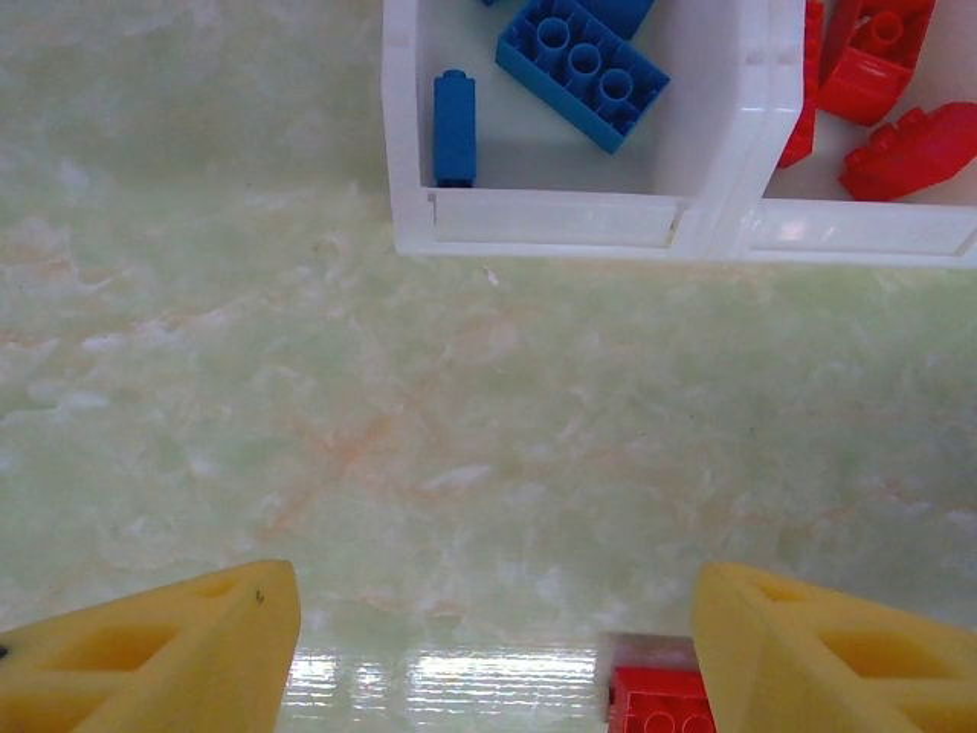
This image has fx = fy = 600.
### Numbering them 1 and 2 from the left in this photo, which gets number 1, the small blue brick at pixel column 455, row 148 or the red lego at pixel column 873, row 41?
The small blue brick.

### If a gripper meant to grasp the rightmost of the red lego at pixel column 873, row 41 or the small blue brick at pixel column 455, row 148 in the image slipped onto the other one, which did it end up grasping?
The small blue brick.

